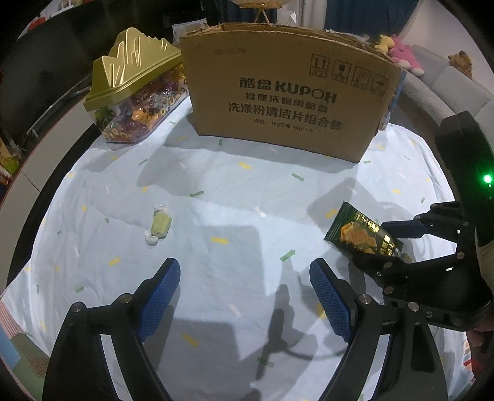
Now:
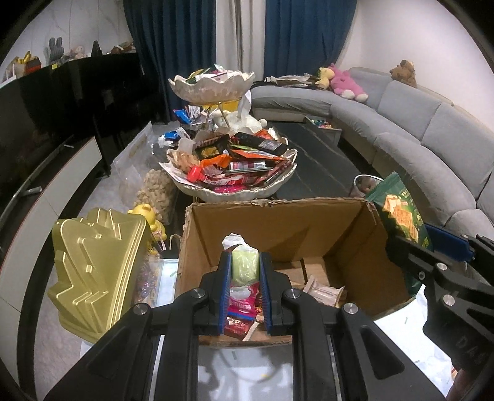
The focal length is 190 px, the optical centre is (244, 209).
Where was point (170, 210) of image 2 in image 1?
hidden
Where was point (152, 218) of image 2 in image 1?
hidden
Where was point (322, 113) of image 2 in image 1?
hidden
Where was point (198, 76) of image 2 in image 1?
out of view
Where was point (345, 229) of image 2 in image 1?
hidden
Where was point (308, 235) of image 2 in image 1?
hidden
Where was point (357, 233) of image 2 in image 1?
hidden
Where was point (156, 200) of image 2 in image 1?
hidden
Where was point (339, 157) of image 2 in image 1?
hidden
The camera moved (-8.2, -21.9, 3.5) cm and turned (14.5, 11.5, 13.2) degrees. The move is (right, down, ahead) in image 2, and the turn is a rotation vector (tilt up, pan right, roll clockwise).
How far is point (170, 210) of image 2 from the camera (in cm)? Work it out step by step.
Same point in image 1: hidden, so can't triangulate
Estimated depth ≈ 41.2 cm
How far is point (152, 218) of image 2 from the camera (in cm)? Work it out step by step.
Same point in image 1: hidden, so can't triangulate
Estimated depth ≈ 32.5 cm
